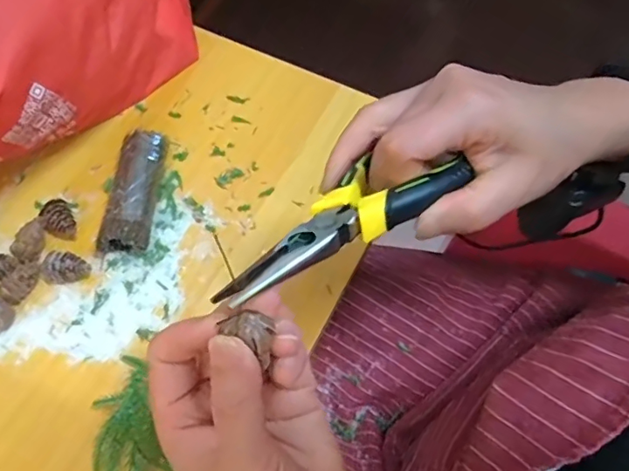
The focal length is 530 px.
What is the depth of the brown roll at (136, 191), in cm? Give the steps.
Edge pixels: (145, 130), (120, 251)
True span: about 10.2 cm
Span in the image = sqrt((145 - 120)^2 + (251 - 130)^2) = 124 px
Depth = focal length * true span / span in the image = 530 * 10.2 / 124 = 43.6 cm
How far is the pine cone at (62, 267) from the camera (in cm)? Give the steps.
Edge pixels: (40, 267), (91, 267)
True span: about 4.0 cm
Span in the image = 91 - 40 = 51 px
Depth = focal length * true span / span in the image = 530 * 4.0 / 51 = 41.6 cm
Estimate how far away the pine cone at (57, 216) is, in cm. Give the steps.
Edge pixels: (59, 198), (59, 238)
True span: about 3.3 cm
Span in the image = 238 - 198 = 40 px
Depth = focal length * true span / span in the image = 530 * 3.3 / 40 = 43.7 cm
